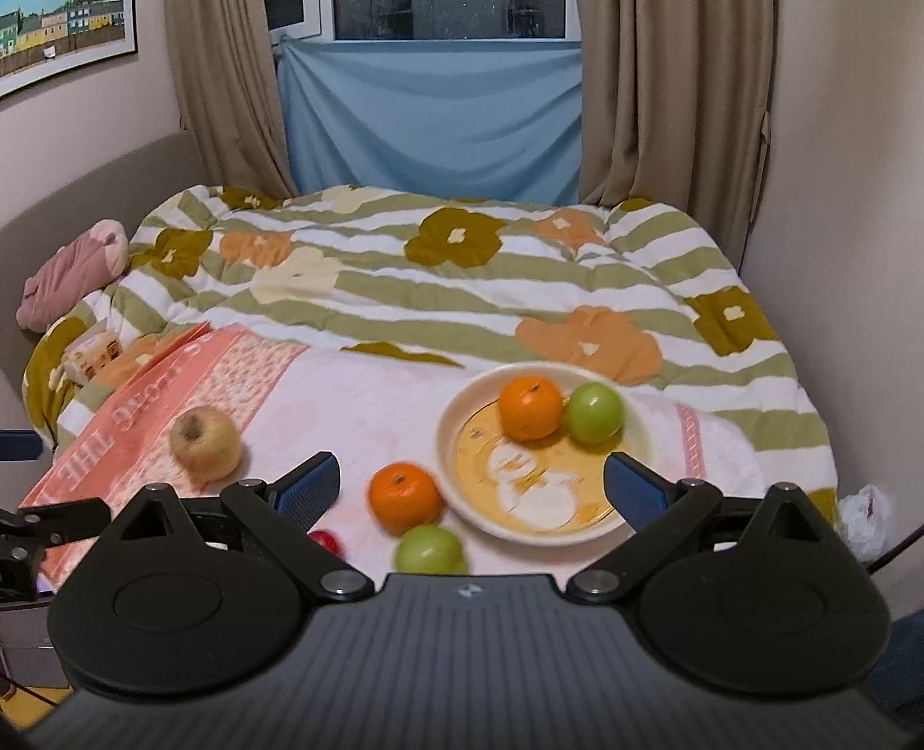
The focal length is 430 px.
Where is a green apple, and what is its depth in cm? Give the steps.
Pixel: (595, 413)
Edges: (588, 446), (601, 383)
Span in the image = sqrt((601 - 588)^2 + (446 - 383)^2) = 64 px
Real span: about 5.7 cm
Depth = focal length * real span / span in the image = 430 * 5.7 / 64 = 38.3 cm
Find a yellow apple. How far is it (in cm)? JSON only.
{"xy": [205, 443], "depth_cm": 32.8}
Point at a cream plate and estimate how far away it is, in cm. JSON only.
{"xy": [462, 404], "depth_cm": 41.0}
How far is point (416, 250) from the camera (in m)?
1.06
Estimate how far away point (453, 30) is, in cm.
120.1
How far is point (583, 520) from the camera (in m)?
0.33
